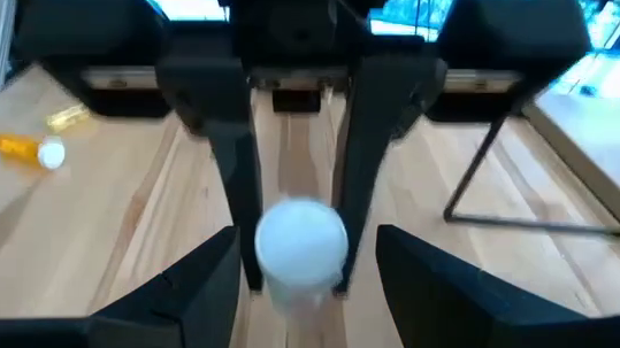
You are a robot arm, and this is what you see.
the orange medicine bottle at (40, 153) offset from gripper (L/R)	239 millimetres left
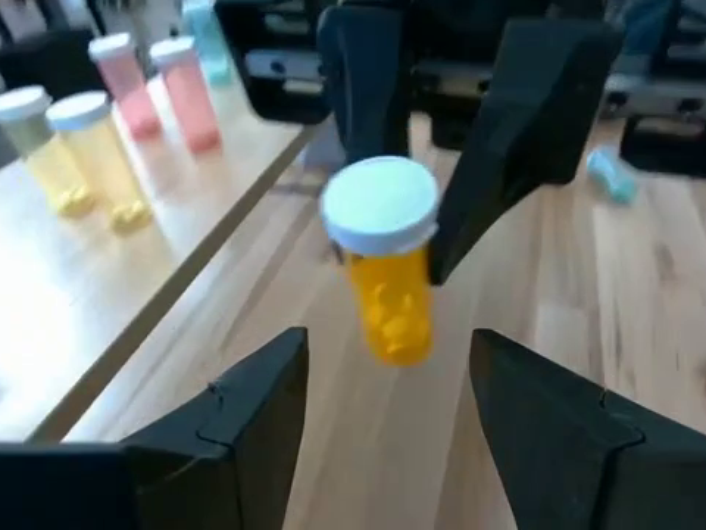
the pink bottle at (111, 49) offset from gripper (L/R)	165 millimetres left
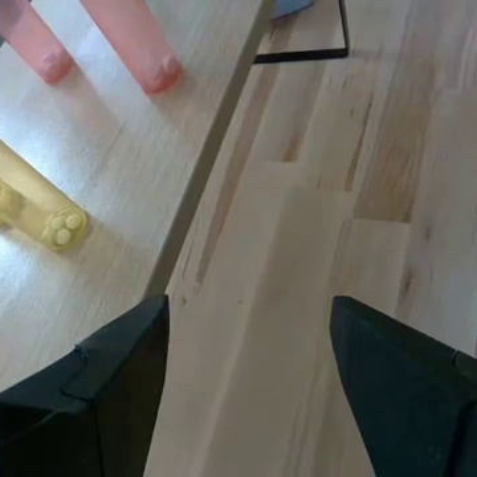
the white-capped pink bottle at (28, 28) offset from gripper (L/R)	112 millimetres left
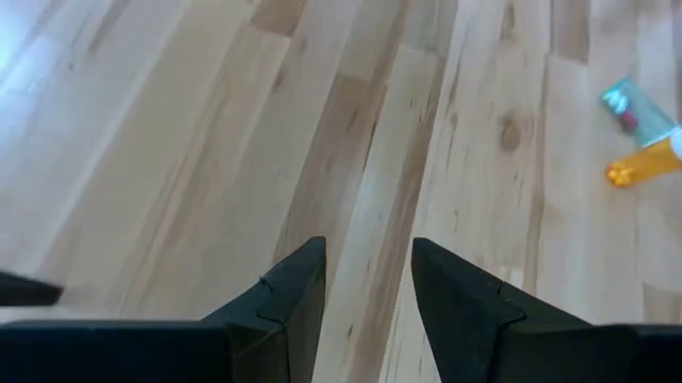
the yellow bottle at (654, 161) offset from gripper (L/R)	218 millimetres right
